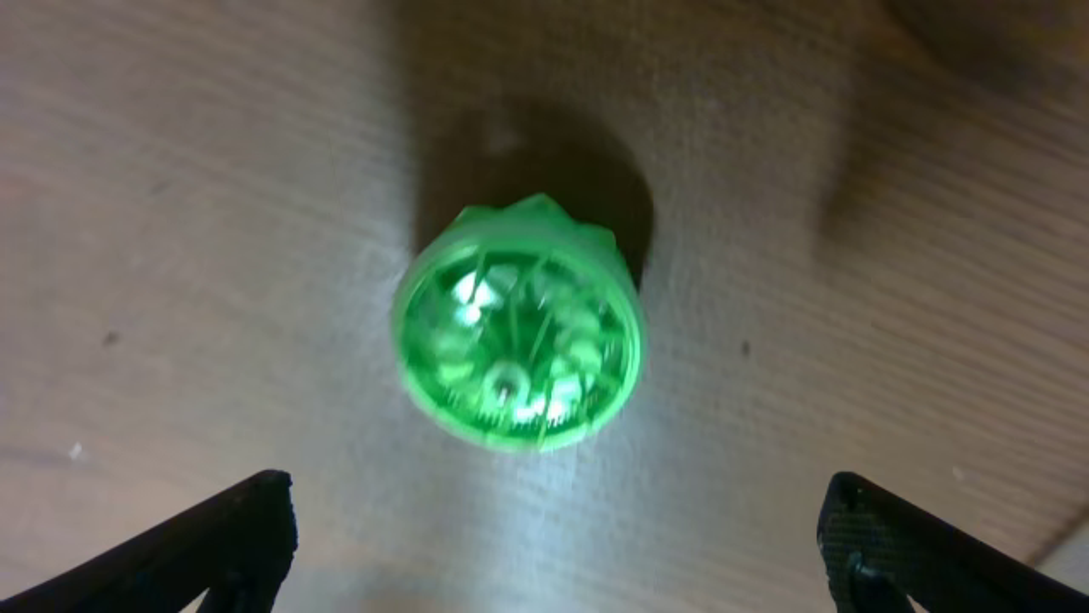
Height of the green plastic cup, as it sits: 3cm
